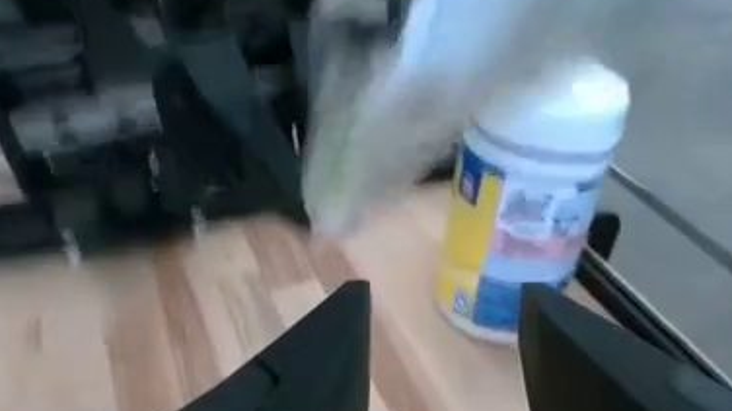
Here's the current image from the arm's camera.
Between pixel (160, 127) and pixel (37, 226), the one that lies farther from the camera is pixel (37, 226).
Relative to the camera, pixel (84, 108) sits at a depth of 22.9 cm.
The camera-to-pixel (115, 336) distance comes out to 49.1 cm.
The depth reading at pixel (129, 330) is 49.7 cm.
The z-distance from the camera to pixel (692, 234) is 225.1 cm.
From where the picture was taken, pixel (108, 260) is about 56.0 cm away.
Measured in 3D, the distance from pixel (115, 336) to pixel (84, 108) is 30.8 cm.
